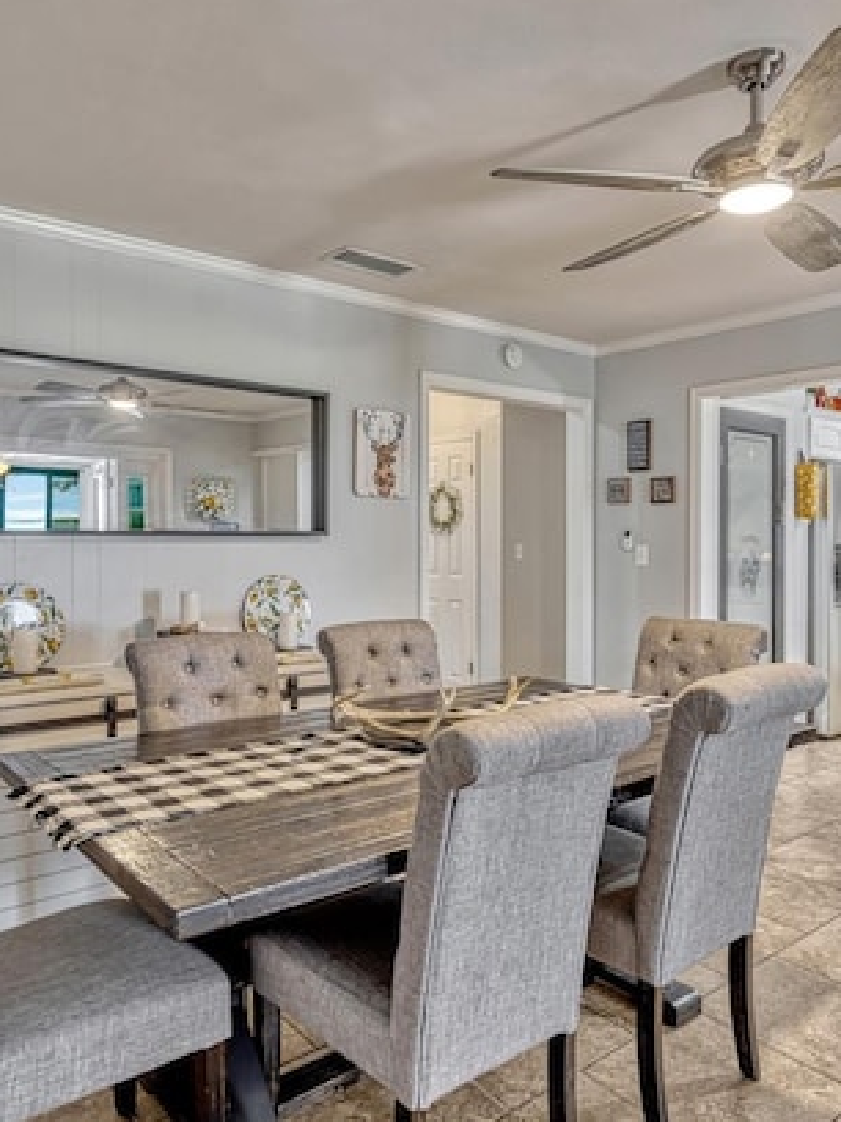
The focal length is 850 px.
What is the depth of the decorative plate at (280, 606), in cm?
369.3
